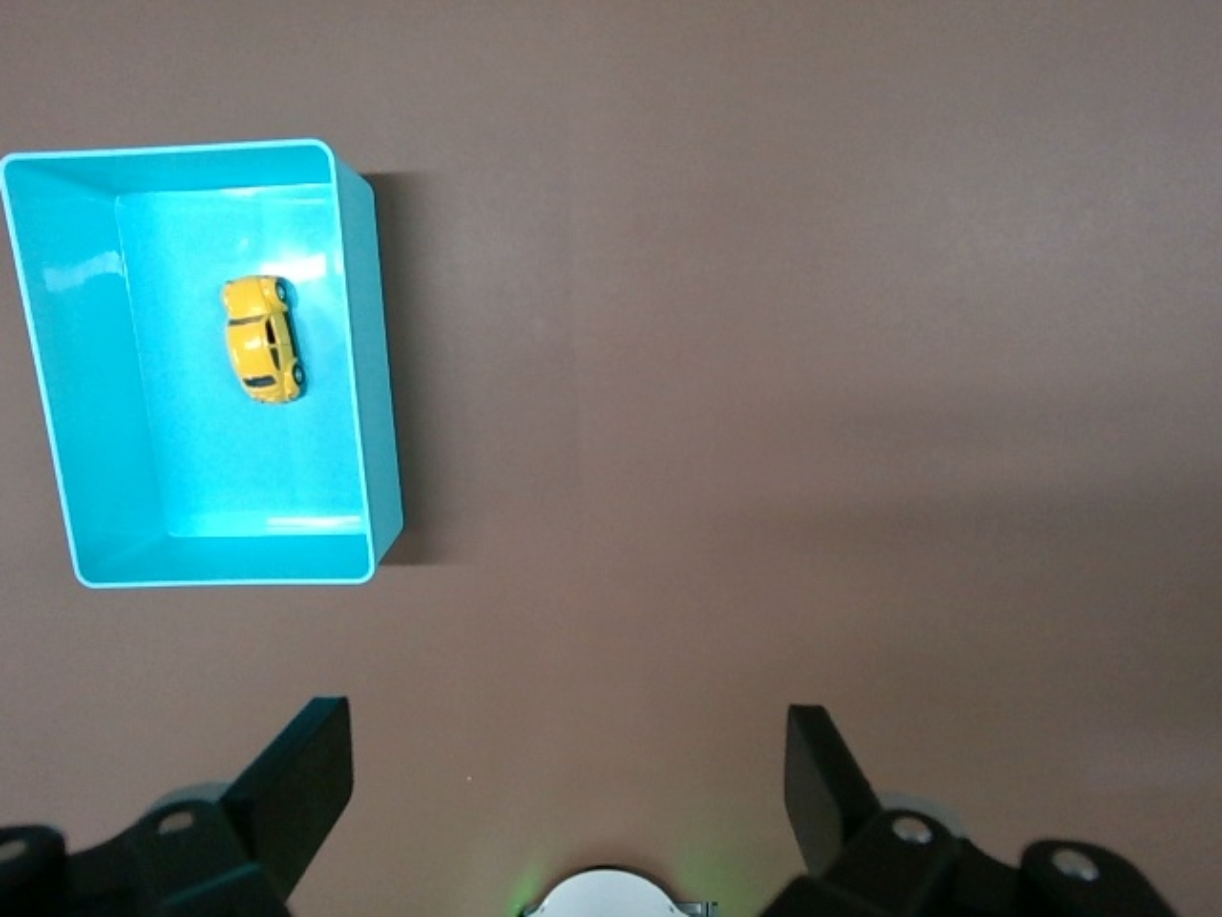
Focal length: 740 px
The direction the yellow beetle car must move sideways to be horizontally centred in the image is right.
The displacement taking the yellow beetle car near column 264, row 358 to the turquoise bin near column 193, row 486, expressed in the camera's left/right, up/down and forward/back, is 9.5 cm left, 10.5 cm down and 6.5 cm forward.
